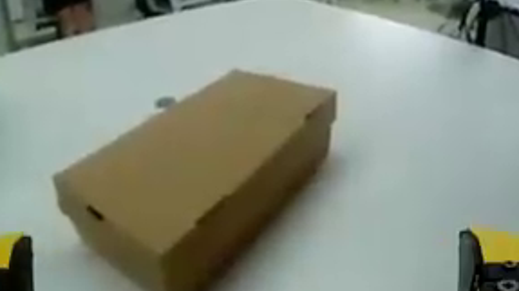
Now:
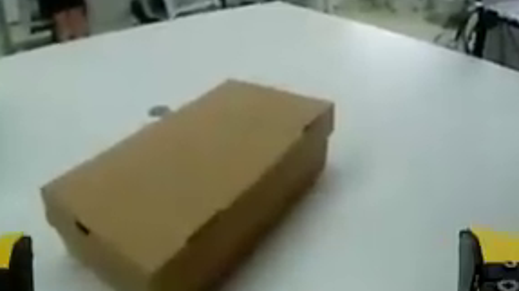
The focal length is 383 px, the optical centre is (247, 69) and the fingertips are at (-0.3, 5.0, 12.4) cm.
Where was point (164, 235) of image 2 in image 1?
[173, 219]
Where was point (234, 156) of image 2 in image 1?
[238, 143]
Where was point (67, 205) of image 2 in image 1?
[80, 192]
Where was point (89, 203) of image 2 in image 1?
[99, 191]
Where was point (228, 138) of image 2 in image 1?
[232, 126]
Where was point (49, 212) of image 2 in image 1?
[62, 200]
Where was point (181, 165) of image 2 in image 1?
[187, 153]
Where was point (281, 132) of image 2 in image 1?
[283, 121]
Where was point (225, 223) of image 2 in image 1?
[230, 208]
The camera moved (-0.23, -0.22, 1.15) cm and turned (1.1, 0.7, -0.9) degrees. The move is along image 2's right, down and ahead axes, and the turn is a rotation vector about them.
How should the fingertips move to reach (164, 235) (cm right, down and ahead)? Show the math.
In image 1: (173, 219)
Lens distortion: too large to triangulate
Depth ~ 25.9 cm
Right of the camera ~ -6.1 cm
Down from the camera ~ 12.2 cm
From the fingertips = (right, down, depth) - fingertips = (-6.1, 12.2, 25.9) - (-0.3, 5.0, 12.4) = (-5.8, 7.2, 13.5) cm
Would closing now pinch that exact spot? no
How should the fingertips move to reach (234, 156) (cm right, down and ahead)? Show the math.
In image 1: (238, 143)
Lens distortion: small
Corrected for the turn = (238, 143) rotated by (-1.1, -0.7, 0.9) degrees = (232, 150)
Disparity in y = 150 - 156 = -6 px, too small to triangulate
Depth ~ 35.4 cm
Right of the camera ~ -1.2 cm
Down from the camera ~ 8.2 cm
From the fingertips = (right, down, depth) - fingertips = (-1.2, 8.2, 35.4) - (-0.3, 5.0, 12.4) = (-0.9, 3.2, 23.0) cm
Would closing now pinch that exact spot? no
